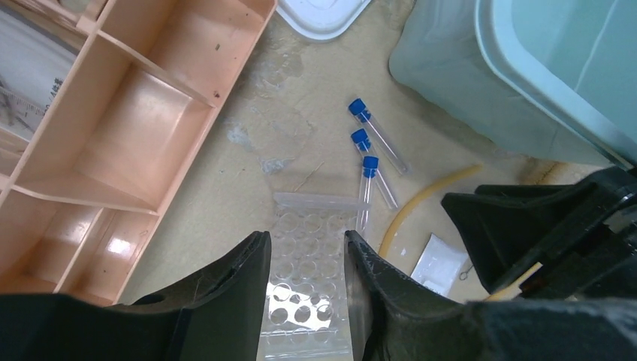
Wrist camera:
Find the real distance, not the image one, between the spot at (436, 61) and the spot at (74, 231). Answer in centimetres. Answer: 27.0 centimetres.
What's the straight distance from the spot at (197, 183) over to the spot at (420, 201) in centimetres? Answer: 20.6 centimetres.
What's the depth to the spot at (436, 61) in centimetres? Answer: 21.3 centimetres.
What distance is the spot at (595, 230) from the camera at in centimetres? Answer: 15.7 centimetres.
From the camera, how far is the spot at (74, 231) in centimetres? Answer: 21.8 centimetres.
